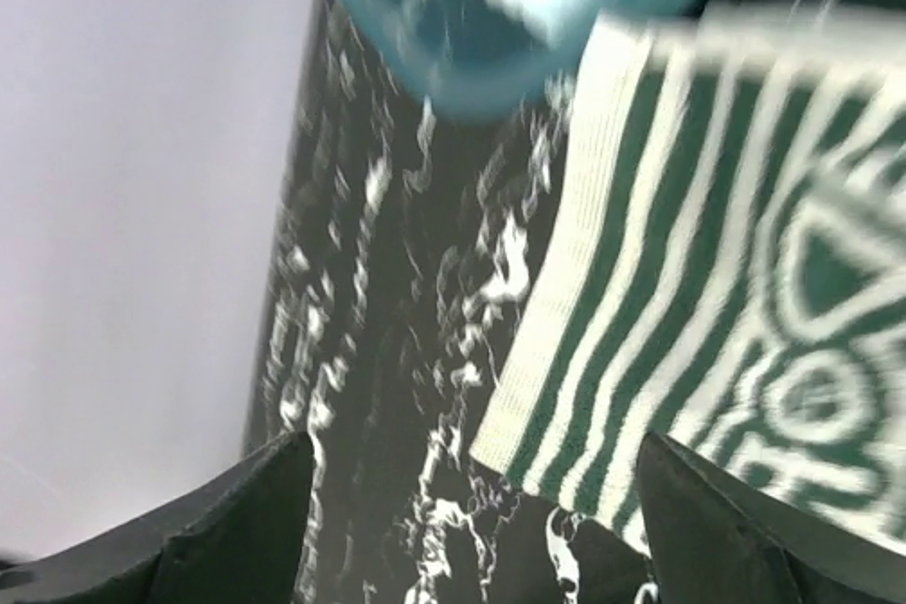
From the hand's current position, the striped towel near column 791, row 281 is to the right.
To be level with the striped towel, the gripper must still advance seventy-six millimetres.
